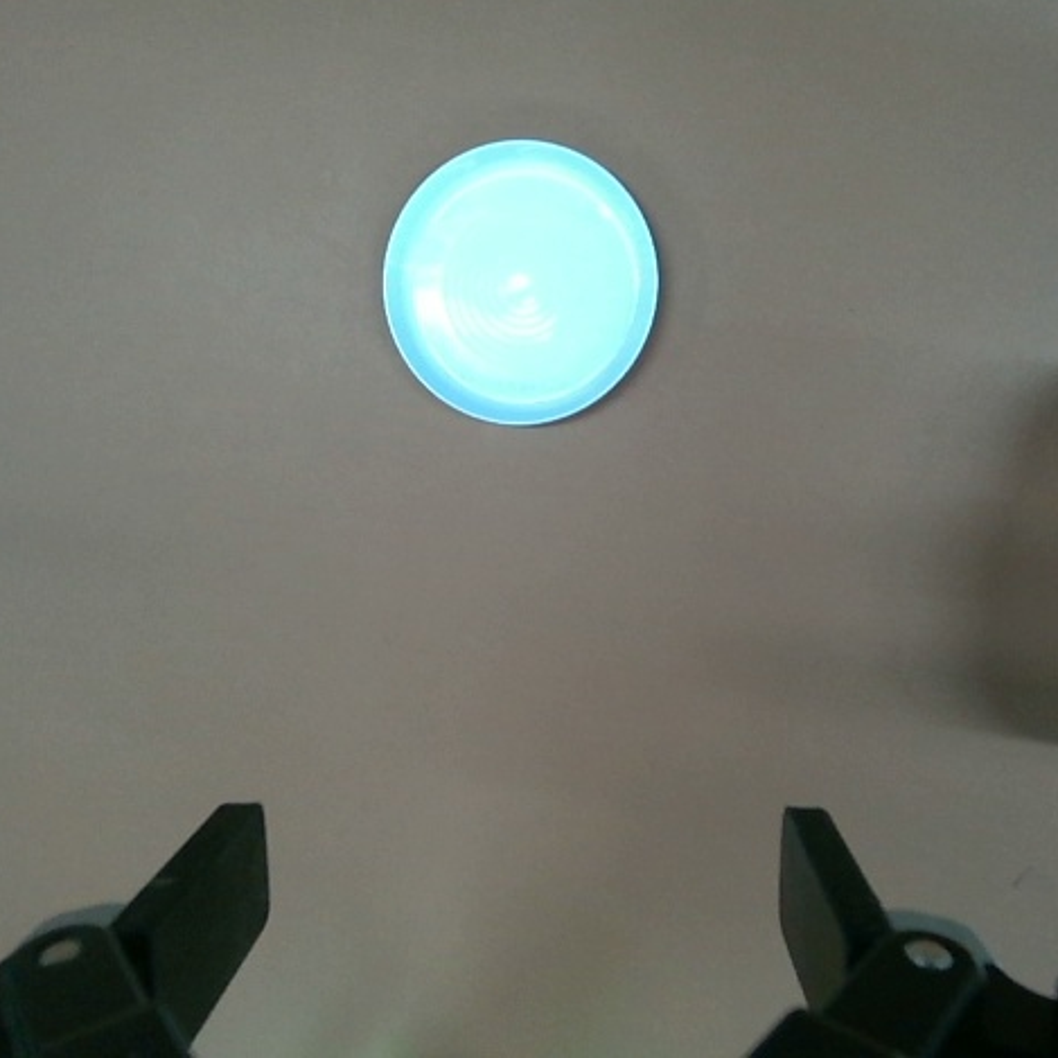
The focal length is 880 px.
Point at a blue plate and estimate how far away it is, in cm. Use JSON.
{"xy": [522, 278], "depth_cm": 59.3}
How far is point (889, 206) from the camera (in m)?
0.570
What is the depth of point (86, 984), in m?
0.098
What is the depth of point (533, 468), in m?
0.615
